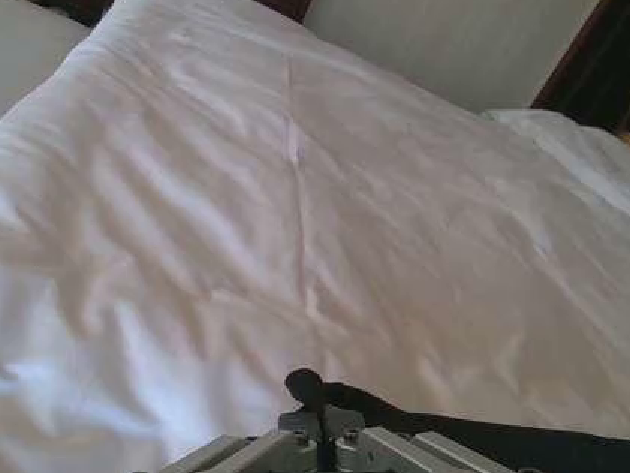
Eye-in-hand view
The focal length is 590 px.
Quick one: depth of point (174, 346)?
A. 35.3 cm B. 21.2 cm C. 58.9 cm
A
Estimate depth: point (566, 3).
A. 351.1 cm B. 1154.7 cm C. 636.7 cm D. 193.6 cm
A
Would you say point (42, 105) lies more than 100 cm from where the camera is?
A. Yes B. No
B
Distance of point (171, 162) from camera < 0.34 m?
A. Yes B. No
B
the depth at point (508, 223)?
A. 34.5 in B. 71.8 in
A
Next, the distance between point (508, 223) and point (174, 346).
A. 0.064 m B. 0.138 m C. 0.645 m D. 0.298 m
C
